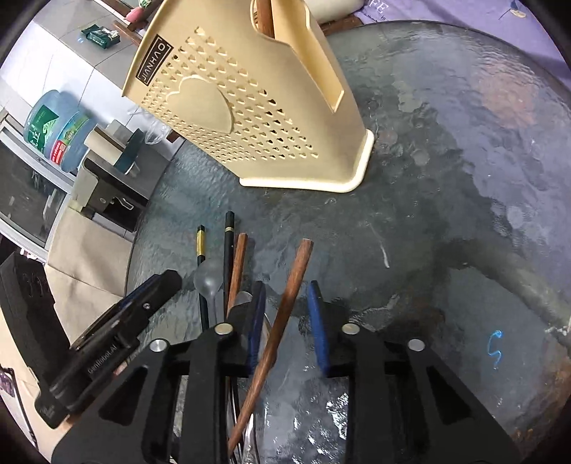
<question>Could you estimate how far the brown wooden chopstick located at (296, 271) is from the camera?
A. 25.1 cm B. 12.2 cm</question>
<answer>B</answer>
<question>Need depth of the beige perforated utensil holder located at (250, 107) from the camera.
A. 16.3 cm B. 25.3 cm C. 10.6 cm</question>
<answer>C</answer>
<question>Please report the distance between the lens and the surface at (424, 132).
A. 5.4 cm B. 13.1 cm C. 8.4 cm D. 20.5 cm</question>
<answer>B</answer>
